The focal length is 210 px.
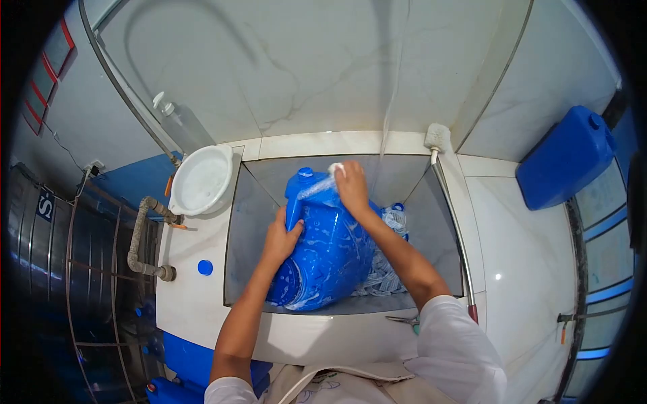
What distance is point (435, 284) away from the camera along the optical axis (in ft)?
1.015

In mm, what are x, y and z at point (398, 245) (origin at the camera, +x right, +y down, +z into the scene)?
(132, 81, 365)

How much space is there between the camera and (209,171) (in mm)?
499

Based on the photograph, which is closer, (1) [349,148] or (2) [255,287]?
(2) [255,287]

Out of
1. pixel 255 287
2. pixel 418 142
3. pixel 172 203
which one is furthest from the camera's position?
pixel 418 142

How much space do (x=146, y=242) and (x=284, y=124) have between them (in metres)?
1.827

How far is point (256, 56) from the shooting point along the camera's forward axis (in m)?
0.356

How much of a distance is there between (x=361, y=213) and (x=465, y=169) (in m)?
0.389

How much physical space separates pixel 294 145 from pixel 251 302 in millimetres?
437

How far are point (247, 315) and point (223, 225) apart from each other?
0.924 ft

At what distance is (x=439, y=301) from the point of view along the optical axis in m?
0.250

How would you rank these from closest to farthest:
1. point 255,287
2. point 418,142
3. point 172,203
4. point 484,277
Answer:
point 255,287
point 484,277
point 172,203
point 418,142

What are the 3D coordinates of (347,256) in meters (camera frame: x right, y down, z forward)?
(0.049, 0.132, 0.489)

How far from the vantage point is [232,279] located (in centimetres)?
48.8

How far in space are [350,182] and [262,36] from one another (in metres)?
0.369

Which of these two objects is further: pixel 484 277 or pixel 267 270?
pixel 484 277

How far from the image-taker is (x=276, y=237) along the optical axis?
0.396 meters

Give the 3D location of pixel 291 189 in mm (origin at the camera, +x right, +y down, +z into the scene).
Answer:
(-79, -27, 458)

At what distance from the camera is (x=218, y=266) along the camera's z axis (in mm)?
461

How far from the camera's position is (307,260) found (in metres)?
0.428

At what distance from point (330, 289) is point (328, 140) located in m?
0.404

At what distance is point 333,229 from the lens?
46.1cm
